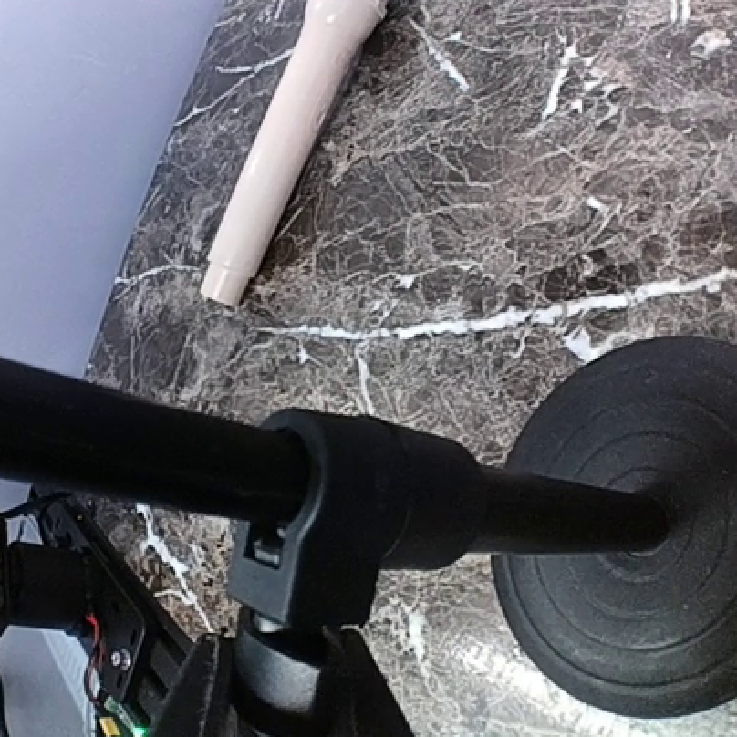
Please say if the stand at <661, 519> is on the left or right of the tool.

right

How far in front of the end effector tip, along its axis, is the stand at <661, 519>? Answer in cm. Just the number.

4.3

